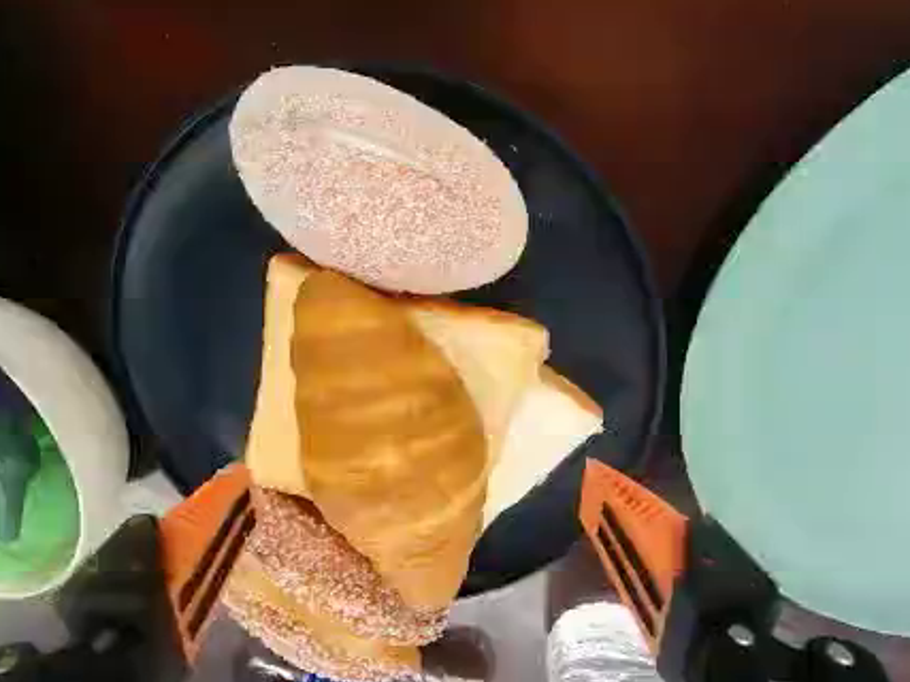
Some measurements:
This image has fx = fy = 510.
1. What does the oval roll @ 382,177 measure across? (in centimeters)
approximately 6cm
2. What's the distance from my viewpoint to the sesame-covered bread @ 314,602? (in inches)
approximately 9in
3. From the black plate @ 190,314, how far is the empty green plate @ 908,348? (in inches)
approximately 12in
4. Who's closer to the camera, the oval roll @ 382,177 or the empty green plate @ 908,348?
the oval roll
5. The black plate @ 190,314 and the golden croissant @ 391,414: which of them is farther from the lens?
the black plate
